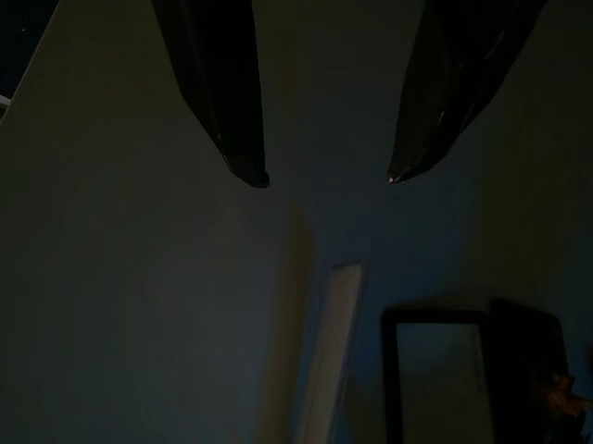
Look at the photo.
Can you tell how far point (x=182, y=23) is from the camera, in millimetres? Somewhere near 62 millimetres.
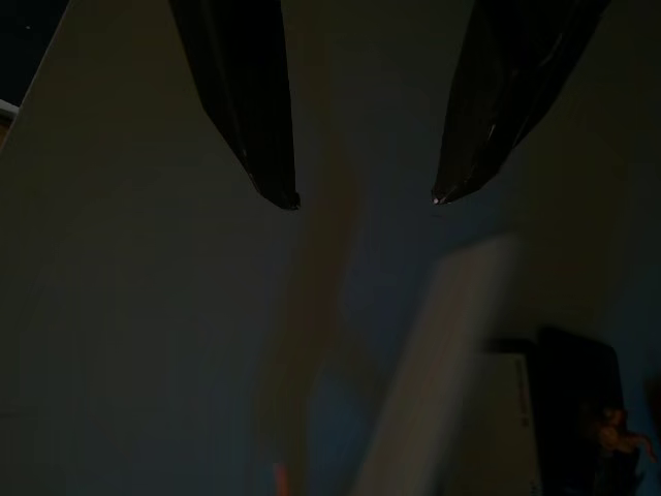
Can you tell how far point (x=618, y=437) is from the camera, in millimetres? Somewhere near 221 millimetres.
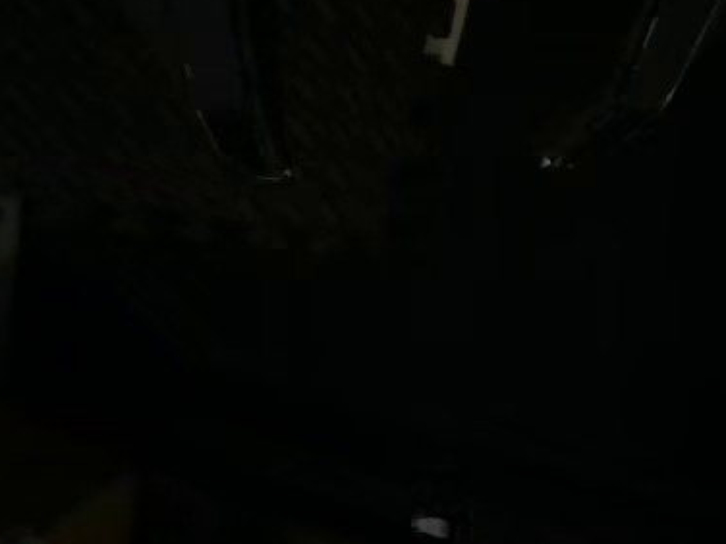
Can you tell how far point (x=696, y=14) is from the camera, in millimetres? Somewhere near 77 millimetres.
